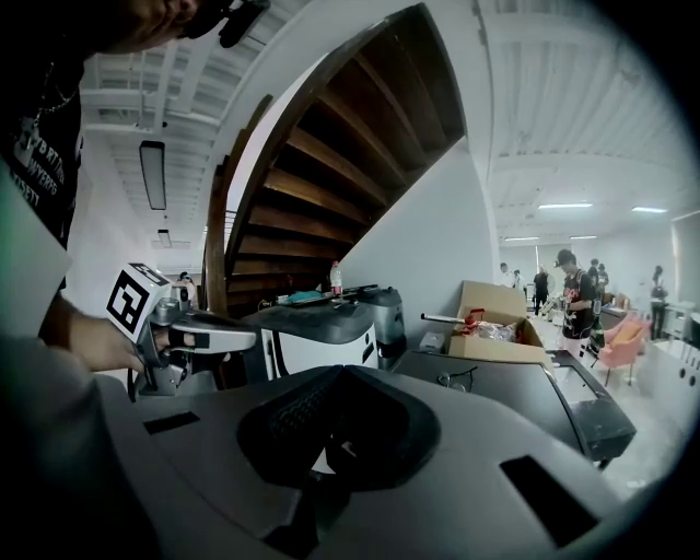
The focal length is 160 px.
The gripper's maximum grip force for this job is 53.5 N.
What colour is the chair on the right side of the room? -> The chair is pink.
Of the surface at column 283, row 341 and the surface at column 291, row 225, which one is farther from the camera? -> The surface at column 291, row 225.
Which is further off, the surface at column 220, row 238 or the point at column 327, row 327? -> The surface at column 220, row 238.
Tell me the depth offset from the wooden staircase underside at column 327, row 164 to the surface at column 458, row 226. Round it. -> 41 centimeters.
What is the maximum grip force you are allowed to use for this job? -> The maximum grip force for this job is 53.5 N.
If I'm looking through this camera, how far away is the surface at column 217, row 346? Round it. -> 16 centimeters.
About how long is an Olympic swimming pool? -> 50 metres
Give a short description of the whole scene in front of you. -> This is a bright indoor workspace with white walls and a dark wooden staircase rising overhead. Someone on the left holds a device with a black-and-white square marker on it, and an open cardboard box sits on a dark surface to the right. Several people stand further back in the room, near some furniture.
